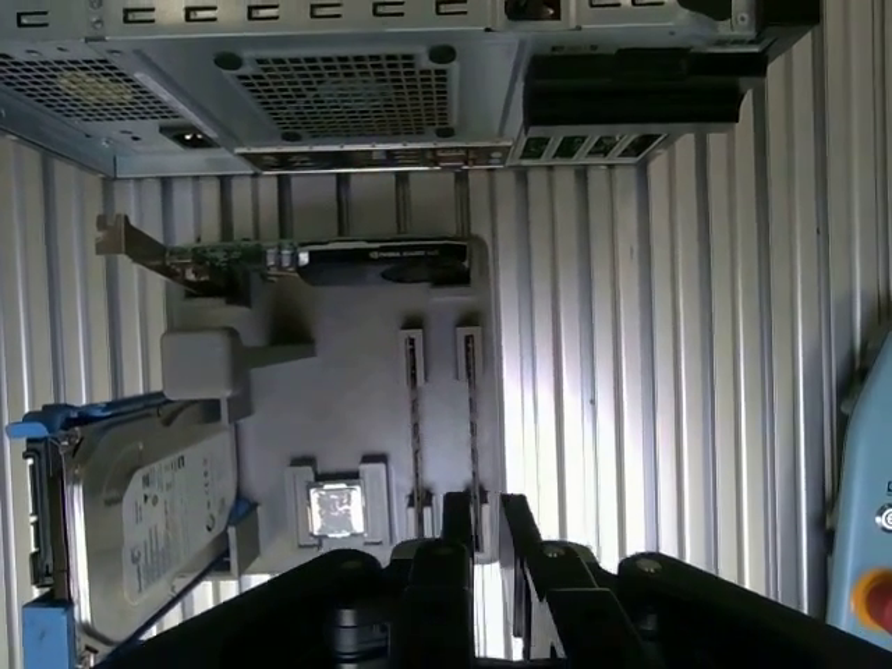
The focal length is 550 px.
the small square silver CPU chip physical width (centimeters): 3.4
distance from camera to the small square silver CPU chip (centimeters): 35.0
